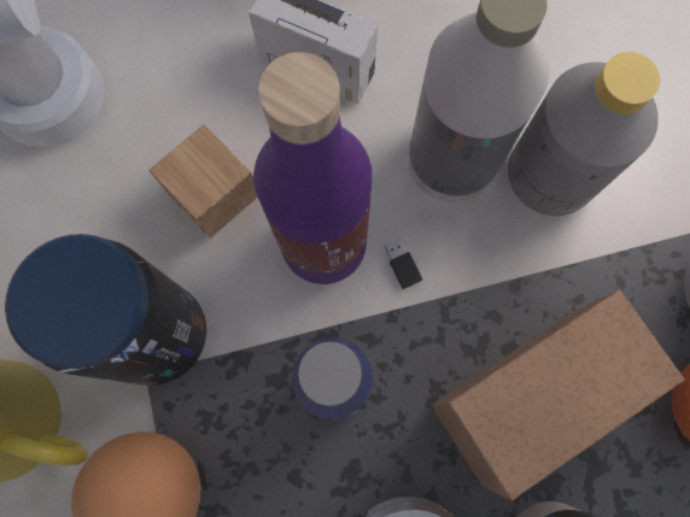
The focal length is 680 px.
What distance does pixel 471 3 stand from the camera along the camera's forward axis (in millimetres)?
519

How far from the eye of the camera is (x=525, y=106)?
349mm

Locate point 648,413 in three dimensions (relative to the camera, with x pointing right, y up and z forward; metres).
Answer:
(0.203, -0.104, 0.446)

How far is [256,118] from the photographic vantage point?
499mm

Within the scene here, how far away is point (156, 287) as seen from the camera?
1.127 feet

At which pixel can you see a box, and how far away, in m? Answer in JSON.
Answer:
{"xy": [316, 34], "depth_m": 0.441}

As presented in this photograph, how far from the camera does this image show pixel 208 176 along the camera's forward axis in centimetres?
43.9

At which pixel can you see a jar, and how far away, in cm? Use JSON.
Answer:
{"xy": [103, 312], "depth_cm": 32.1}

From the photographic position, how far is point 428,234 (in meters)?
0.478

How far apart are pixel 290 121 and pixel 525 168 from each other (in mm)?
242

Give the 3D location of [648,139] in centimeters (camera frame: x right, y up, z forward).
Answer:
(17.4, 6.9, 38.1)

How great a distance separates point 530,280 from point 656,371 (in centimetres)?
11.8

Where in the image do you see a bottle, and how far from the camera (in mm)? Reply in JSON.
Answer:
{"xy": [332, 377], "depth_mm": 325}

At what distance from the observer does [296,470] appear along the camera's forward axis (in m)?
0.440

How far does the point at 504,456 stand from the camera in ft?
1.178
